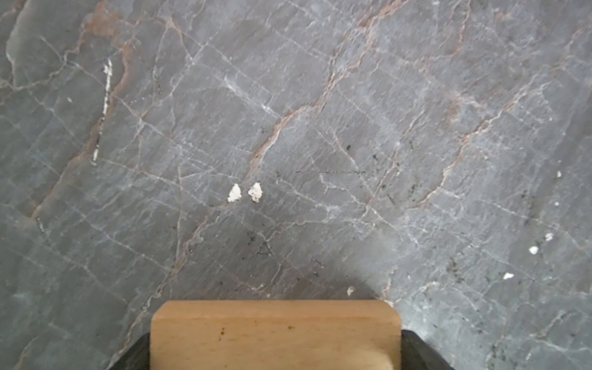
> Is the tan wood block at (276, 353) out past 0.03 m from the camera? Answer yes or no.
Yes.
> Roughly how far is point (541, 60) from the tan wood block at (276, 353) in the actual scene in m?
0.139 m.
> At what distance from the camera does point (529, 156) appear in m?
0.114 m.
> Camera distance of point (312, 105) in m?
0.106 m.
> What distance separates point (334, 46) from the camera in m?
0.108 m.
